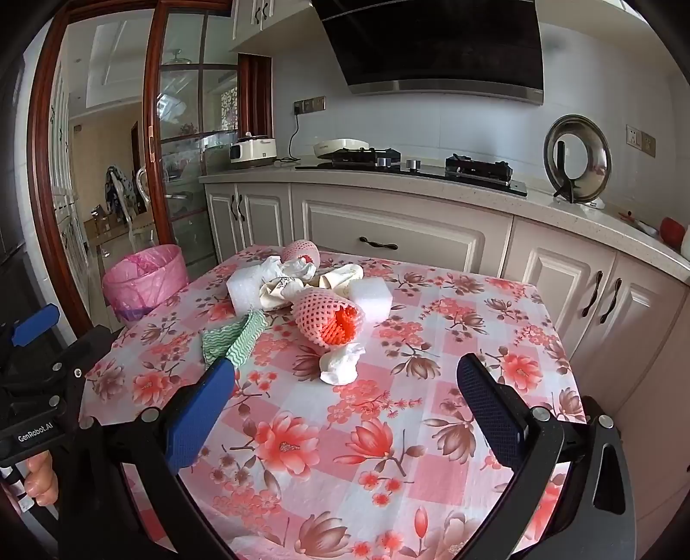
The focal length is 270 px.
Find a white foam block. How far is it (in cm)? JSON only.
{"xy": [370, 294], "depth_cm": 42.6}
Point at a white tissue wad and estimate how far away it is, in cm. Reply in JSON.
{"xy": [339, 364], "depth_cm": 30.9}
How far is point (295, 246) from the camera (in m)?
0.57
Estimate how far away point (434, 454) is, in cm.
23.2
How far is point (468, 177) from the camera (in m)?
0.68
